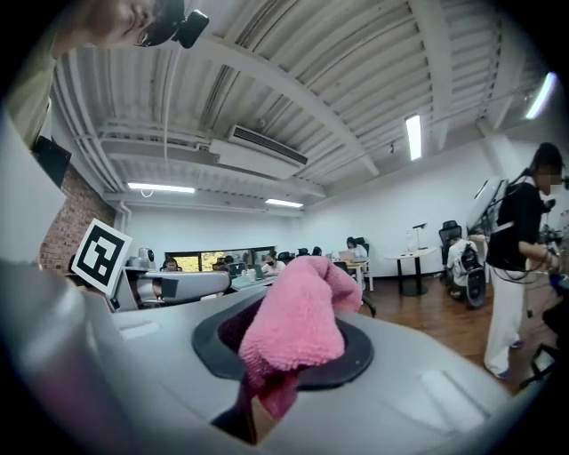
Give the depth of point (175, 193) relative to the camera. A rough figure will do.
About 2.4 meters from the camera.
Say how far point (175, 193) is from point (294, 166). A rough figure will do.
2.6 meters
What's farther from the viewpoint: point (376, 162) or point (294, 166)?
Point (376, 162).
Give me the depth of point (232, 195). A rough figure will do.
The depth is 3.5 meters.
